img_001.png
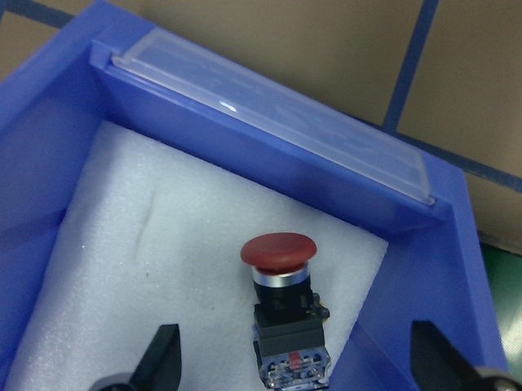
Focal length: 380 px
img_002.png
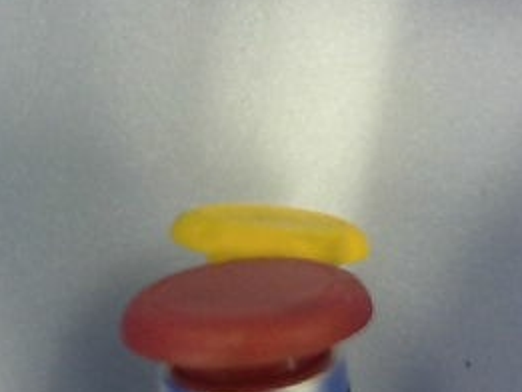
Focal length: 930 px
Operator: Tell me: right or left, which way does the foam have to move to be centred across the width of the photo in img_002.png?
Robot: Right.
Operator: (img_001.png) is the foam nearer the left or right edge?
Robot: Left.
